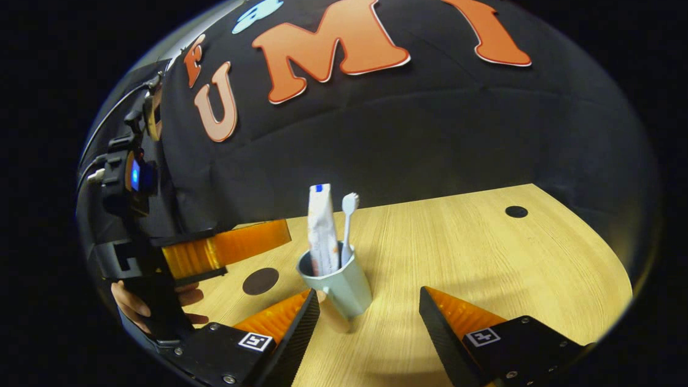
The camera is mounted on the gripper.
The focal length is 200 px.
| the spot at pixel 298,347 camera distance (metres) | 0.078 |
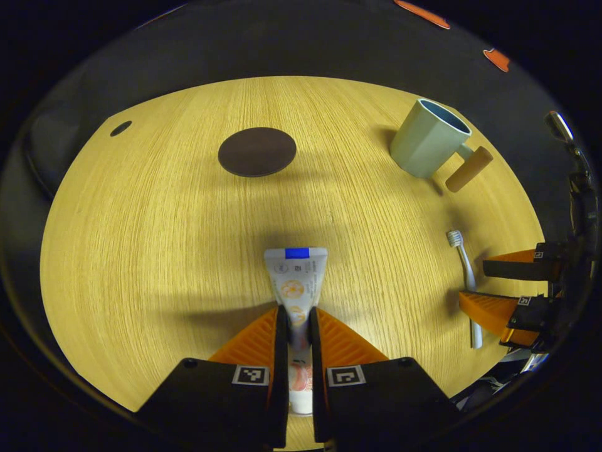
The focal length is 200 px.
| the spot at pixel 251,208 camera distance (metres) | 0.208 |
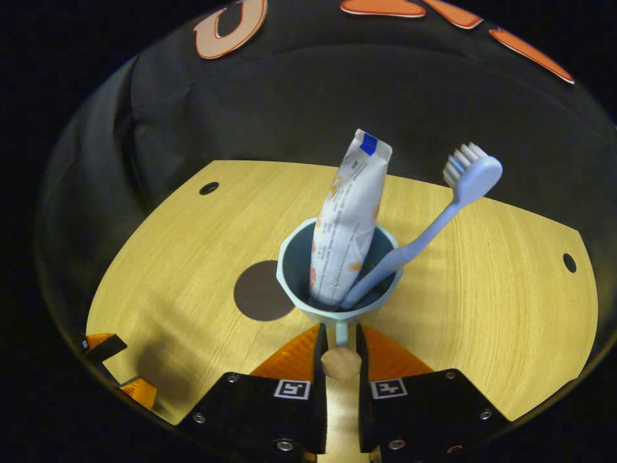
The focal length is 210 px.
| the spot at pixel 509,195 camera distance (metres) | 0.288 |
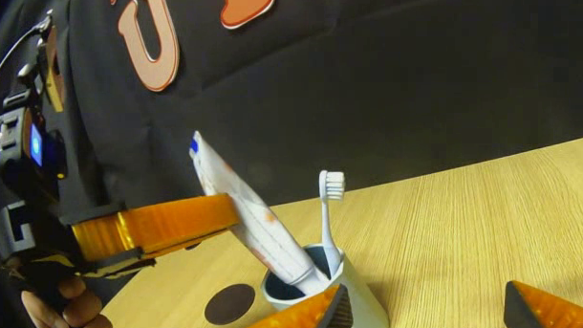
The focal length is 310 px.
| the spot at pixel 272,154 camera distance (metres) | 0.655 |
